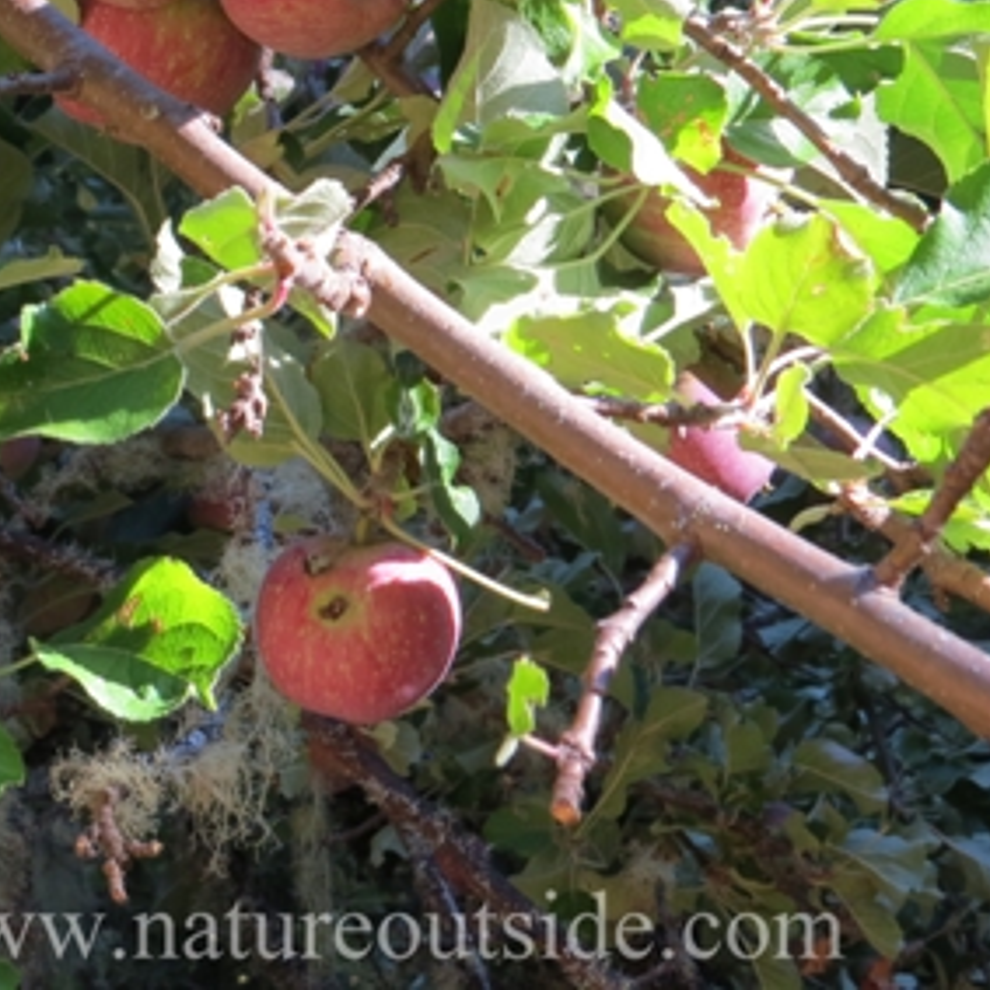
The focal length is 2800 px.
### Set the gripper width for the red apple near (358, 627): how wide is it?
Approximately 7.2 cm

### Which is closer to the camera if you compare the red apple near (358, 627) and the small branch stub near (988, 453)?
The small branch stub

### What's the 3D distance the small branch stub near (988, 453) to the red apple near (358, 627)?
Approximately 38.4 cm

